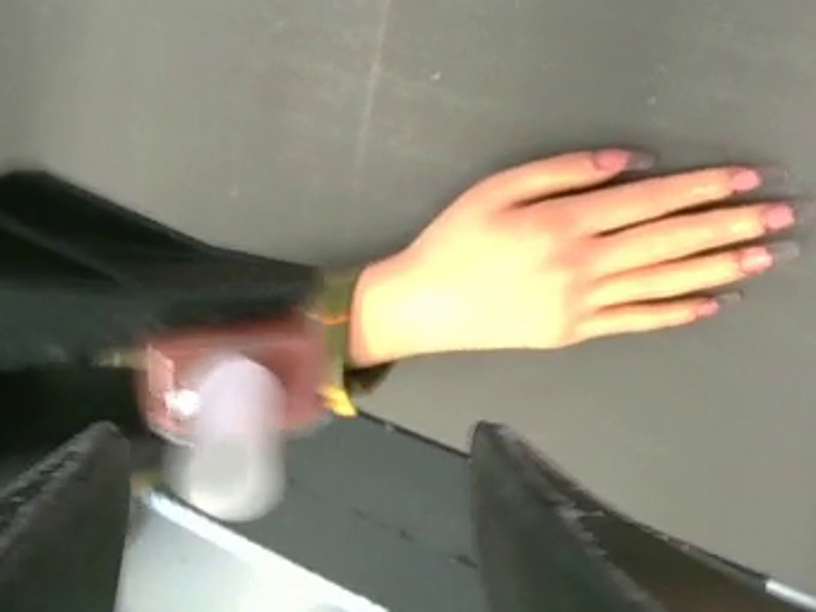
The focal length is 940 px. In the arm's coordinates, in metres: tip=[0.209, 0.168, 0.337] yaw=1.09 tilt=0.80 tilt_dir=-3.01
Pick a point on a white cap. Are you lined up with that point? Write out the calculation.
White cap: pixel (224, 471)
Spot straight below the gripper: (667, 212)
Error right in the picture ≈ -0.016 m
Error up in the picture ≈ -0.010 m
Picture right, in the arm's axes = (cos(yaw), sin(yaw)) = (cos(1.09), sin(1.09)) = (0.462, 0.887)
Picture up, in the arm's axes = (-sin(yaw), cos(yaw)) = (-0.887, 0.462)
Move = error right × picture right + error up × picture up = -0.016 × (0.462, 0.887) + (-0.010) × (-0.887, 0.462) = (0.001, -0.019) m
Target = tip + move = (0.209, 0.168) + (0.001, -0.019) = (0.210, 0.149) m
Length of the move = √(0.001² + (-0.019)²) = 0.019 m
Lined up (within 0.02 m)? 0.019 < 0.02, so yes
